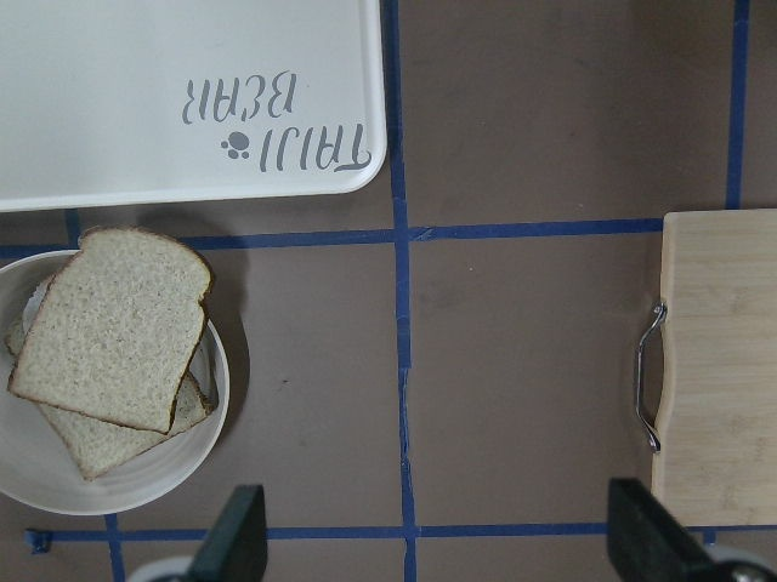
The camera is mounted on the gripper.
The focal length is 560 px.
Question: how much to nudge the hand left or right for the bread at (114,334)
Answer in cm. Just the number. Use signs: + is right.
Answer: -20.4

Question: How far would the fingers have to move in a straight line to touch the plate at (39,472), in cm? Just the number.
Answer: 42.0

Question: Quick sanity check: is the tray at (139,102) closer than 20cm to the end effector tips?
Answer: no

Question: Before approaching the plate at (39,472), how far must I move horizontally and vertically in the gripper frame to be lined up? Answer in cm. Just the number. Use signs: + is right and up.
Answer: (-29.4, -11.3)

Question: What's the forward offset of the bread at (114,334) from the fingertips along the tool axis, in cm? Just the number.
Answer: 23.1

